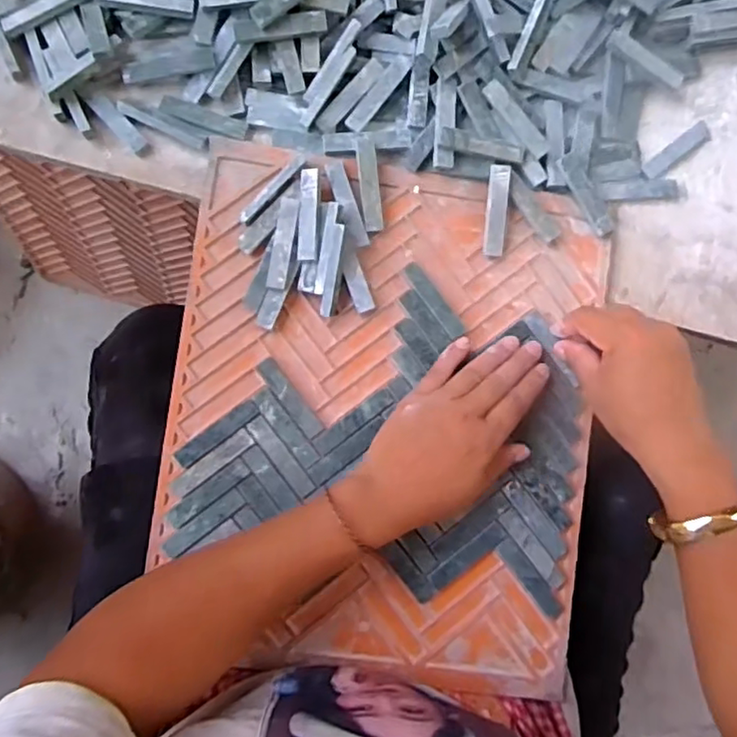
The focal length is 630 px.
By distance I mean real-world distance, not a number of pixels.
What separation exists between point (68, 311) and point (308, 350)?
492mm

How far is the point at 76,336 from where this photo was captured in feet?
2.638

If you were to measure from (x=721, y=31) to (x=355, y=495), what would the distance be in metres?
0.424

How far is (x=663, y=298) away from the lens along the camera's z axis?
464mm

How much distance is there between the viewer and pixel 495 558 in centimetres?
44.0

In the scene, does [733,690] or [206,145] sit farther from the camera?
[206,145]

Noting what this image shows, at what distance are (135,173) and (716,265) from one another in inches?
16.80

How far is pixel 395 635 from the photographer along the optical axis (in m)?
0.434

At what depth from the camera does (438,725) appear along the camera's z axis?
32.0cm

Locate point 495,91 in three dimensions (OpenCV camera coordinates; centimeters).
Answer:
(8.9, -19.5, 44.4)

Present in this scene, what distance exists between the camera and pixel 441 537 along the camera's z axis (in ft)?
1.429

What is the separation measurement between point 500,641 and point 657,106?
0.405 m

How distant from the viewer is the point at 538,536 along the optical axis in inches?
17.25

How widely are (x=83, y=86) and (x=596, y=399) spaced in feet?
1.298

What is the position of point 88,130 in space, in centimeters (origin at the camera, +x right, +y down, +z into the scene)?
(-18.8, -16.0, 42.5)

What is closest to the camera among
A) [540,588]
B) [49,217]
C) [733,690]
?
[733,690]

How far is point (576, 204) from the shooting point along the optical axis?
1.492 feet

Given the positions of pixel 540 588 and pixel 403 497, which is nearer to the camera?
pixel 403 497

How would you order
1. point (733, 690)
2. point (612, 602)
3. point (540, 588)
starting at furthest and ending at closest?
point (612, 602) → point (540, 588) → point (733, 690)

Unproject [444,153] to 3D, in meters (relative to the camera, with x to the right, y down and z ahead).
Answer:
(0.053, -0.151, 0.442)

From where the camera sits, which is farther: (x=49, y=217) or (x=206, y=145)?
(x=49, y=217)

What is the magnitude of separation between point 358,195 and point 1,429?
58.5 cm

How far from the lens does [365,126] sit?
17.77 inches
